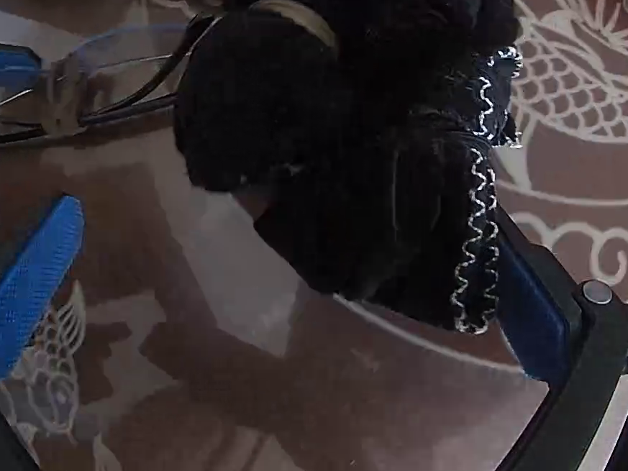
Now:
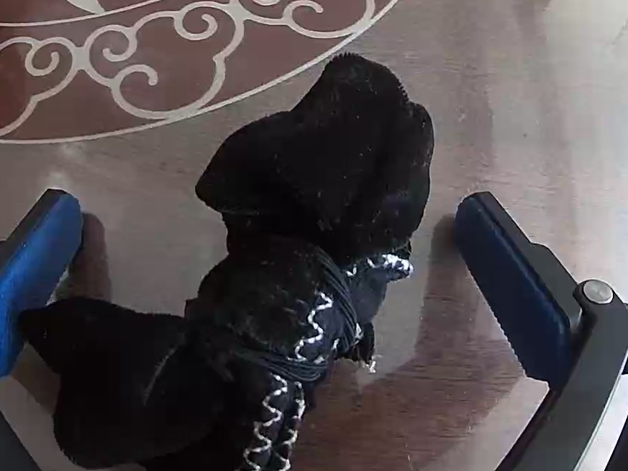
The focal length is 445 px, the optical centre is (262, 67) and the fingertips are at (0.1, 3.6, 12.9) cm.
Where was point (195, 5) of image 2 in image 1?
[618, 232]
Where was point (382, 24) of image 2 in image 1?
out of view
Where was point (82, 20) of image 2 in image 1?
[503, 188]
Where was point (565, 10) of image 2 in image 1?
out of view
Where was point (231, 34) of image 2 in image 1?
out of view
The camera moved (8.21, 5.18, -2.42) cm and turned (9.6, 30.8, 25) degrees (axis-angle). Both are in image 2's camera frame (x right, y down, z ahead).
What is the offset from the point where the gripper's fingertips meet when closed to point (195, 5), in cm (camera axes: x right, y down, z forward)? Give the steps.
Match in image 1: (618, 232)
Lens distortion: too large to triangulate
Estimated depth ~ 15.3 cm
Right of the camera = (x - centre x) * depth / focal length = (195 - 262) * 15.3 / 445 = -2.3 cm
Down from the camera = (y - centre y) * depth / focal length = (5 - 67) * 15.3 / 445 = -2.1 cm
From the fingertips = (right, down, depth) - fingertips = (-2.3, -2.1, 15.3) - (0.1, 3.6, 12.9) = (-2.4, -5.7, 2.4) cm
Between the fingers? no
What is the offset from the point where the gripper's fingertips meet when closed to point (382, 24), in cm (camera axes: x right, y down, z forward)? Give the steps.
Match in image 1: out of view, so can't triangulate
Estimated depth ~ 14.7 cm
Right of the camera ~ 4.1 cm
Down from the camera ~ -1.5 cm
From the fingertips = (right, down, depth) - fingertips = (4.1, -1.5, 14.7) - (0.1, 3.6, 12.9) = (4.0, -5.1, 1.8) cm
Between the fingers? no
